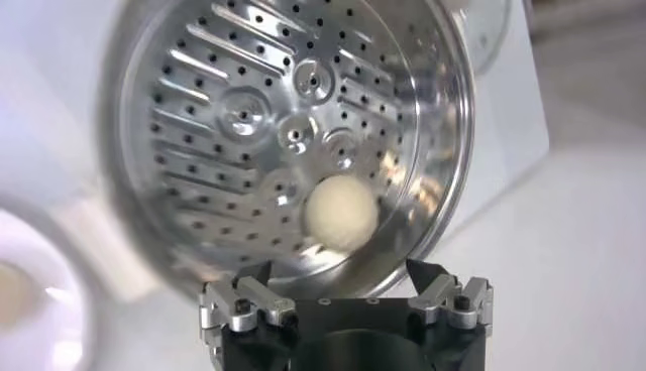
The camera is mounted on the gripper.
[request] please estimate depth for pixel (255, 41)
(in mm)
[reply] 279
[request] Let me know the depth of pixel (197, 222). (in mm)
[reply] 290
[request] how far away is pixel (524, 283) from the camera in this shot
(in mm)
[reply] 480
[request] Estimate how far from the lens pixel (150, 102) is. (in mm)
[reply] 253
